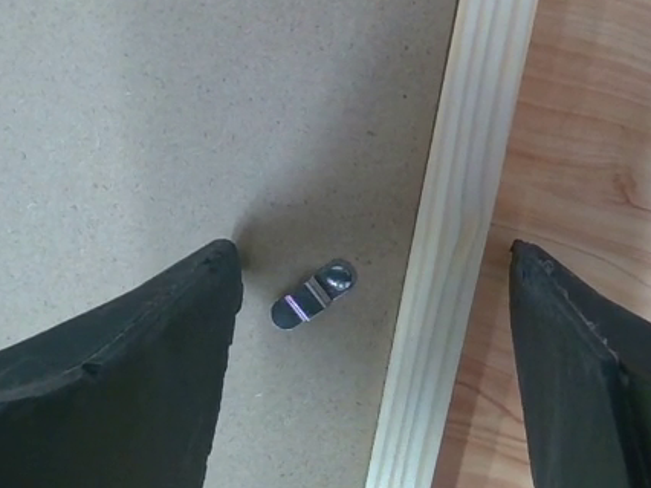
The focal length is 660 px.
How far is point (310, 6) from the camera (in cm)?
13.8
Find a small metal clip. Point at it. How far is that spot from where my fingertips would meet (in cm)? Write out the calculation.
Where the fingertips would meet: at (367, 258), depth ≈ 14.9 cm
Small metal clip: at (321, 289), depth ≈ 15.2 cm
Forward = object depth - fingertip depth = 15.2 - 14.9 = 0.3 cm
Right of the fingertips ≈ -1.1 cm
Down from the fingertips ≈ 0.8 cm
Straight-line distance = √(forward² + right² + down²) = √(0.3² + (-1.1)² + 0.8²) = 1.4 cm
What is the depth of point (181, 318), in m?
0.11
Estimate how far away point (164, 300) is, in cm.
10.6
